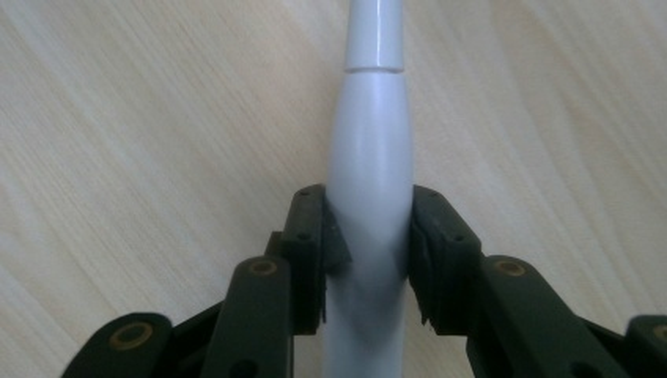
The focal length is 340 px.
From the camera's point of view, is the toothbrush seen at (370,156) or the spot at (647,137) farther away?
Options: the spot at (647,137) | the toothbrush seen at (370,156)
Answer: the spot at (647,137)
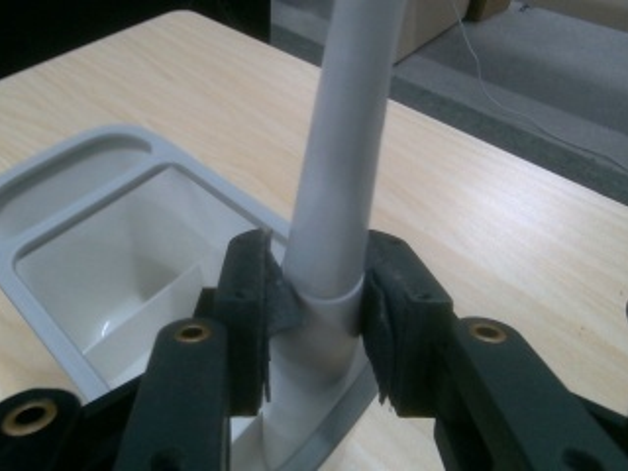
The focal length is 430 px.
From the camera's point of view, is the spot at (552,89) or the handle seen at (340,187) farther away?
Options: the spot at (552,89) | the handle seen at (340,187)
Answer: the spot at (552,89)
